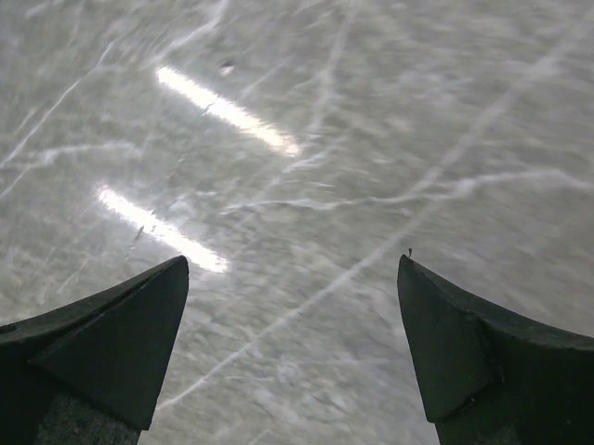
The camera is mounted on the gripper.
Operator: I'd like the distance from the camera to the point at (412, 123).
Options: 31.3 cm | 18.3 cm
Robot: 31.3 cm
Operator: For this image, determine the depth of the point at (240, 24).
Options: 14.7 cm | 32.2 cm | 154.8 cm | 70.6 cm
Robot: 32.2 cm
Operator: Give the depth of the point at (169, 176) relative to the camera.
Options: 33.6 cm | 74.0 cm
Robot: 33.6 cm
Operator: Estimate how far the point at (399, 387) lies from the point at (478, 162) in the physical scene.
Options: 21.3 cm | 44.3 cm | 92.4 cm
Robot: 21.3 cm
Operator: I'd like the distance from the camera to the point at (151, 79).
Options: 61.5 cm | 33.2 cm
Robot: 33.2 cm
